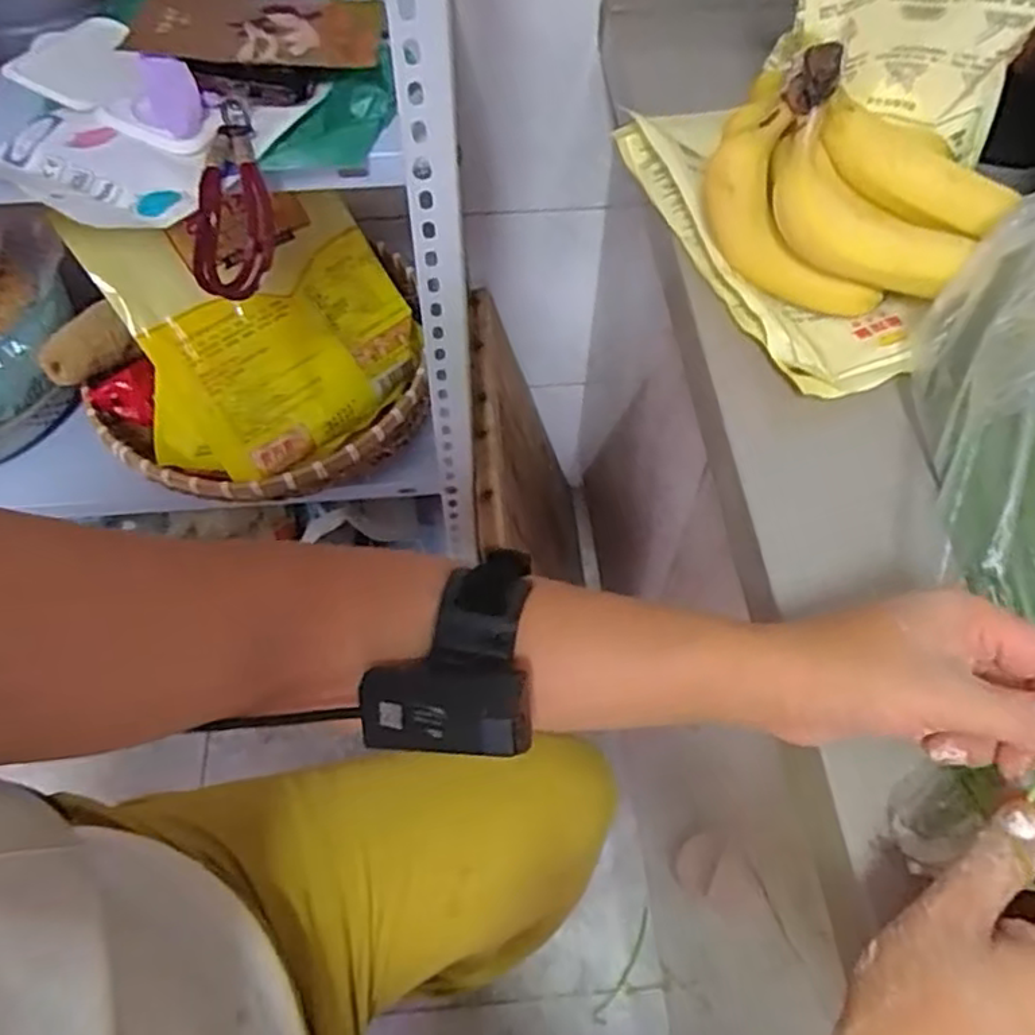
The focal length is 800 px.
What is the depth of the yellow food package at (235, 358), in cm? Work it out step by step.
Edge pixels: (52, 219), (418, 358)
Physical size ≈ 37.0 cm
Apparent size = √((418 − 52)² + (358 − 219)²) = 392 px
Depth = focal length × physical size ÷ apparent size = 800 × 37.0 ÷ 392 = 75.5 cm
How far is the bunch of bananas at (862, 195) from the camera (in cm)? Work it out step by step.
Edge pixels: (731, 115), (940, 292)
Physical size ≈ 16.1 cm
Apparent size = √((940 − 731)² + (292 − 115)²) = 274 px
Depth = focal length × physical size ÷ apparent size = 800 × 16.1 ÷ 274 = 47.0 cm
